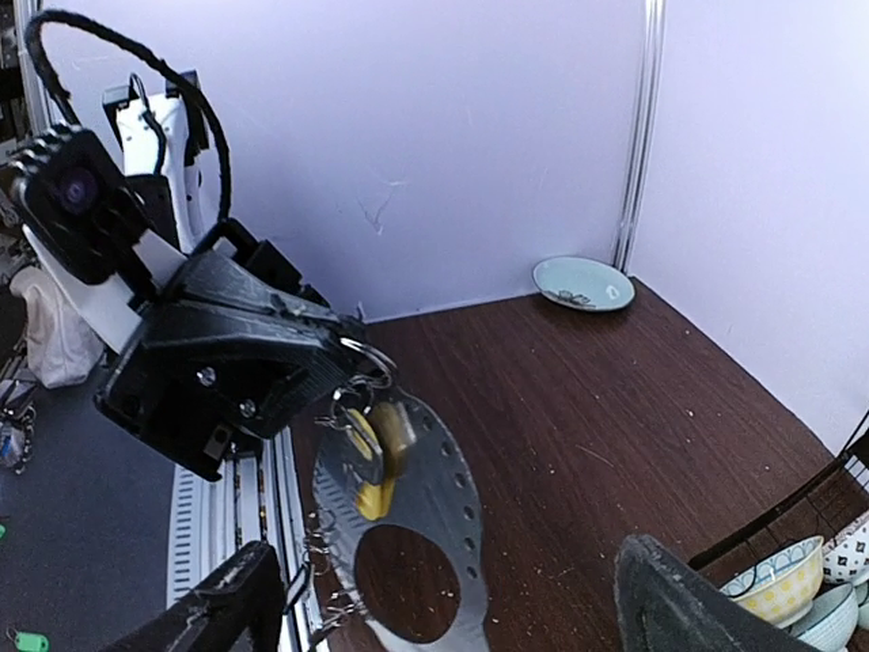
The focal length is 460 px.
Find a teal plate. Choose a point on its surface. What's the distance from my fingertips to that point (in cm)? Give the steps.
Where the fingertips would meet: at (448, 570), depth ≈ 9.2 cm
Teal plate: at (580, 284), depth ≈ 85.8 cm
Ahead = object depth − fingertip depth = 85.8 − 9.2 = 76.6 cm
Right of the fingertips ≈ 26.6 cm
Down from the fingertips ≈ -12.6 cm
Distance = √(ahead² + right² + down²) = √(76.6² + 26.6² + (-12.6)²) = 82.1 cm
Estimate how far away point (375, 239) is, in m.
0.77
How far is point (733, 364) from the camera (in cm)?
66.1
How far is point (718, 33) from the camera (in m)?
0.55
